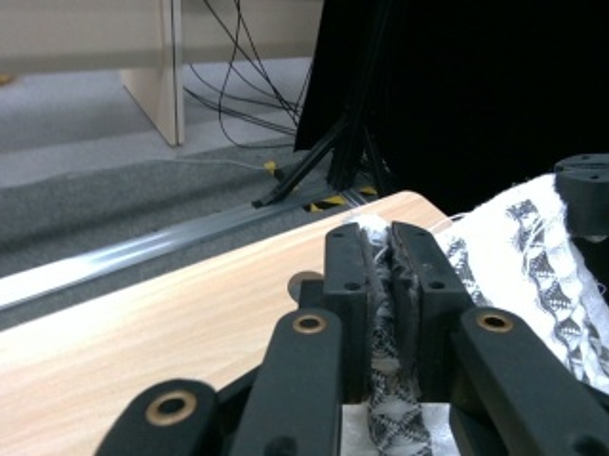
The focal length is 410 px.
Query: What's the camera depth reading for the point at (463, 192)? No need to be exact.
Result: ~119 centimeters.
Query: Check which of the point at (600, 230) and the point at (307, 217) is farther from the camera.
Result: The point at (307, 217).
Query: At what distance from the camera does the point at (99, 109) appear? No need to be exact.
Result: ~174 centimeters.
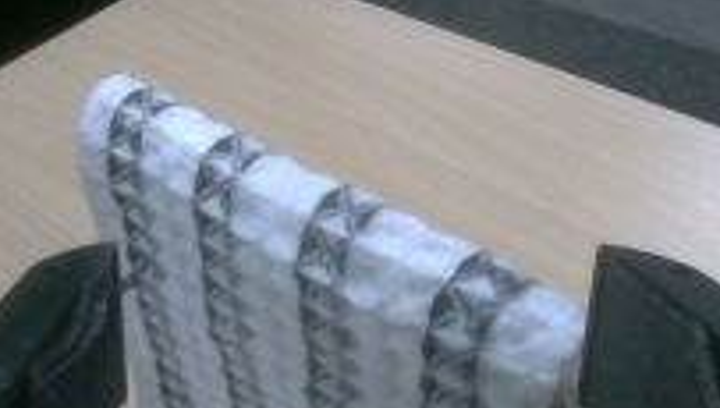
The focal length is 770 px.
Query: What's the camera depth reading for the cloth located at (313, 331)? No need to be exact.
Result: ~18 centimeters.
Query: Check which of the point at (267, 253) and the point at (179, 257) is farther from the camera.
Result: The point at (179, 257).
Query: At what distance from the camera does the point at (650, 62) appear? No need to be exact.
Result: ~157 centimeters.
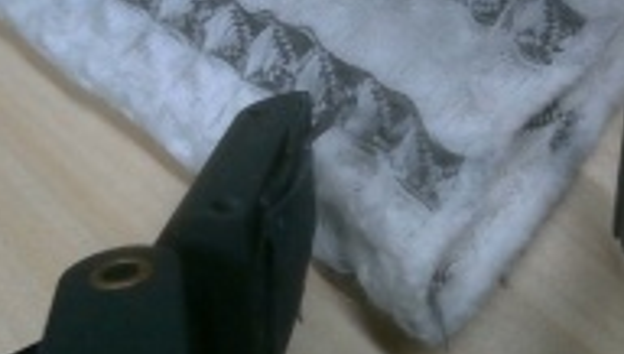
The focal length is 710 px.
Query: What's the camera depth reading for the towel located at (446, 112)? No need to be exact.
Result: ~11 centimeters.
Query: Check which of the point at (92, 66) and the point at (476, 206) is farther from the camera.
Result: The point at (92, 66).
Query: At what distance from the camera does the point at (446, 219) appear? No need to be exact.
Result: ~11 centimeters.
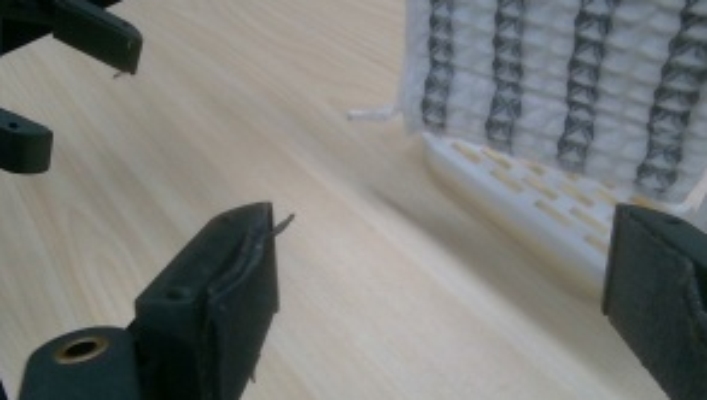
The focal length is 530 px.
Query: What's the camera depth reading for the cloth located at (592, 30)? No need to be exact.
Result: ~18 centimeters.
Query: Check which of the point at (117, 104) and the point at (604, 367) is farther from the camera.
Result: The point at (117, 104).
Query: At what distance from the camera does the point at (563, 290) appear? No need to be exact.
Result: ~25 centimeters.
